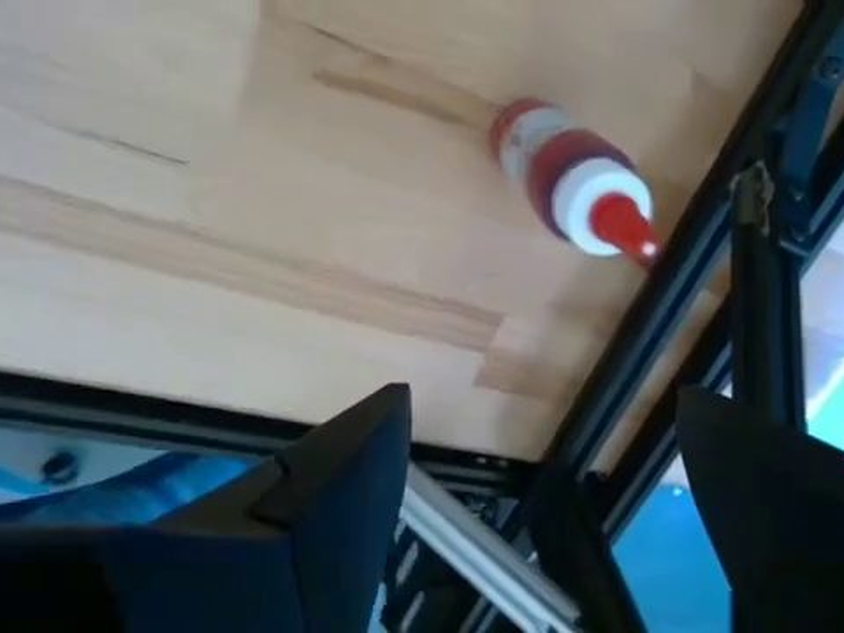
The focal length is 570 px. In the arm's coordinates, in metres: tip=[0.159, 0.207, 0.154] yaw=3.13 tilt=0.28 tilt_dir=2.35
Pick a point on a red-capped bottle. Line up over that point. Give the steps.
Red-capped bottle: pixel (572, 176)
Where the gripper would land: (443, 157)
Gap right in the image ≈ 0.030 m
Gap up in the image ≈ 0.016 m, after correcting for the viewing angle (in raw pixels, the point is below the landing spot)
Image right, in the arm's axes = (cos(yaw), sin(yaw)) = (cos(3.13), sin(3.13)) = (-1.000, 0.012)
Image up, in the arm's axes = (-sin(yaw), cos(yaw)) = (-0.012, -1.000)
Move = gap right × image right + gap up × image up = 0.030 × (-1.000, 0.012) + 0.016 × (-0.012, -1.000) = (-0.030, -0.016) m
New position = tip + move = (0.159, 0.207) + (-0.030, -0.016) = (0.129, 0.191) m
Distance to move = √((-0.030)² + (-0.016)²) = 0.034 m
Lined up to begin with (within 0.02 m)? 0.034 ≥ 0.02, so no
